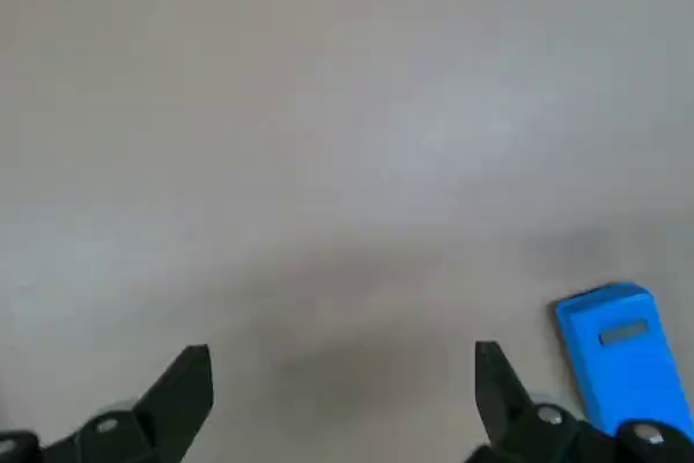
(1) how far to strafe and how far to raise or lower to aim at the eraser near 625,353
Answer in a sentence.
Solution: You'd go 16.4cm to the right and 6.1cm down.
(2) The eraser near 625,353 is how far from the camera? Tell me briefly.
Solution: 27.4cm or so.
